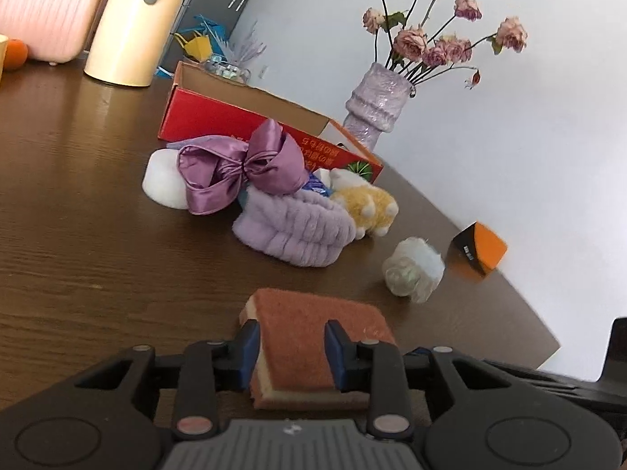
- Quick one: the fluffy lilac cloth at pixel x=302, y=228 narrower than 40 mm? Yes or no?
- no
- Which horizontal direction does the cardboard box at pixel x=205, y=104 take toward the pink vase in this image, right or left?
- right
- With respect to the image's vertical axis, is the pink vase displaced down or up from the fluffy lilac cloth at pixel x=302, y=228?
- up
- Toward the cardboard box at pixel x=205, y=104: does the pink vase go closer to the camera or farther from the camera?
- closer
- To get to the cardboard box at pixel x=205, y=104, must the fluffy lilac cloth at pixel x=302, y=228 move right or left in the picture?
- left
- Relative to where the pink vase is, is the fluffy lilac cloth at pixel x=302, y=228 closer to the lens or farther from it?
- closer
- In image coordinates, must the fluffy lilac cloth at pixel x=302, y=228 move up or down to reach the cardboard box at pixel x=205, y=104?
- up
